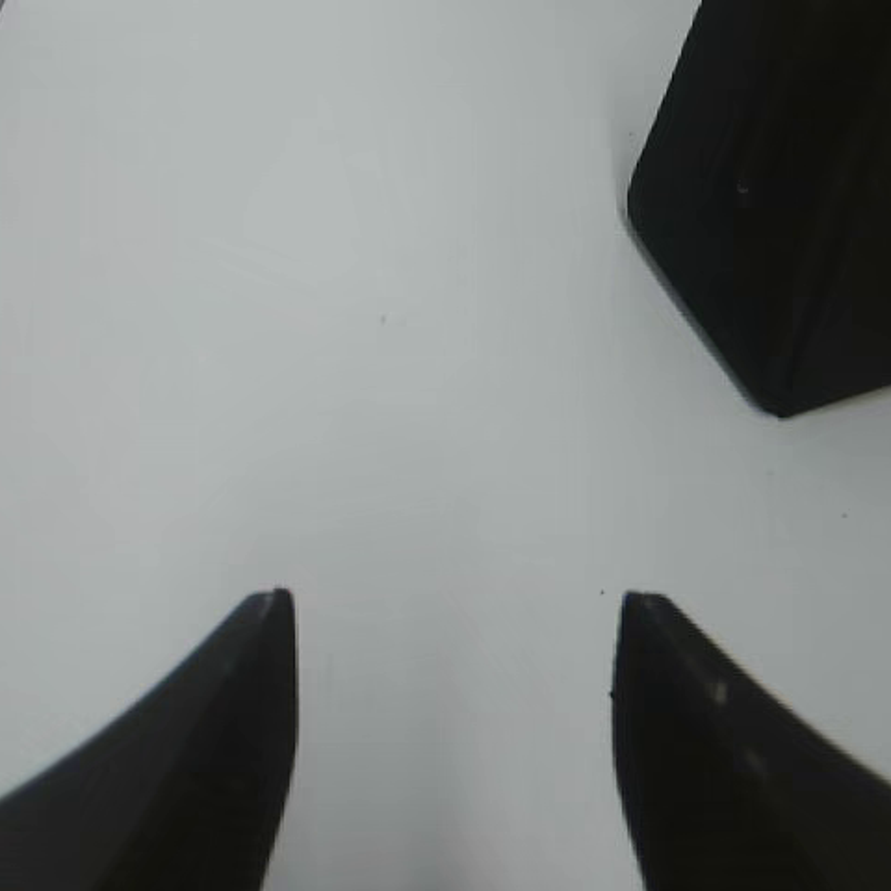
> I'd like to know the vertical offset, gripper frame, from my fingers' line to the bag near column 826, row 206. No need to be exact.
Up: 29 millimeters.
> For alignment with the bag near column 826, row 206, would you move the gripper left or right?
Right.
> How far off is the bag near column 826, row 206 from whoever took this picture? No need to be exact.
329 millimeters.
